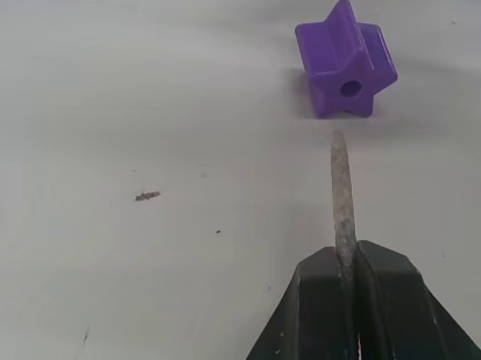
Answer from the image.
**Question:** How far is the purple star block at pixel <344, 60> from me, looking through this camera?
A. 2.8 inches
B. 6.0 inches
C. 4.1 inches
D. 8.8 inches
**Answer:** B.

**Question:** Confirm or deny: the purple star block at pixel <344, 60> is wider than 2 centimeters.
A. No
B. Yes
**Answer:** B.

